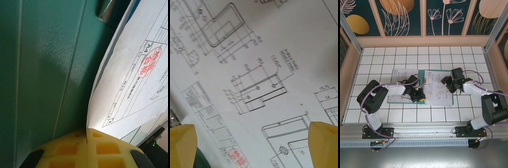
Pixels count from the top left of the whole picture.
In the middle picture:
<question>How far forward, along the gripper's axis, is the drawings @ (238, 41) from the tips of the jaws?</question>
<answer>7.0 centimetres in the pointing direction.</answer>
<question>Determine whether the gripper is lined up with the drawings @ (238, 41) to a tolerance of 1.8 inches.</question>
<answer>Yep.</answer>
